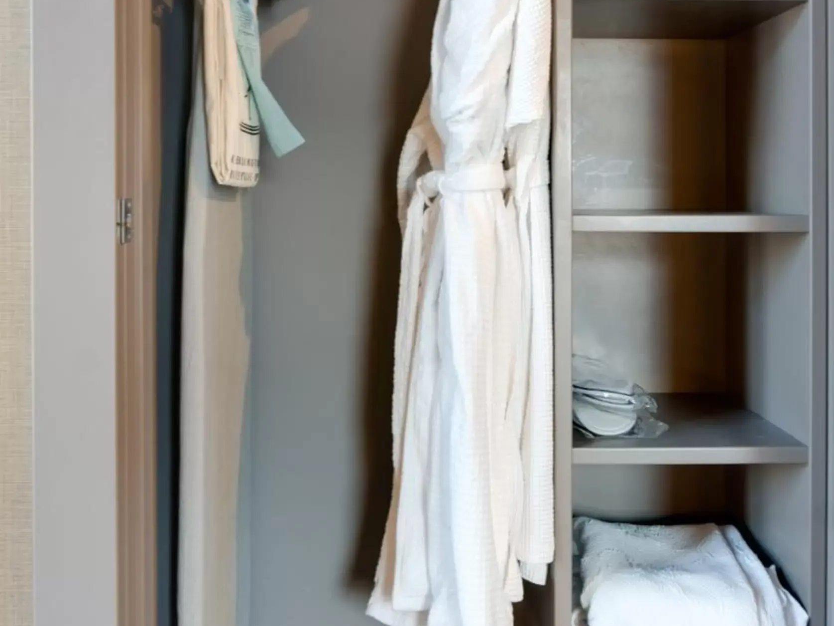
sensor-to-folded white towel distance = 145 centimeters.
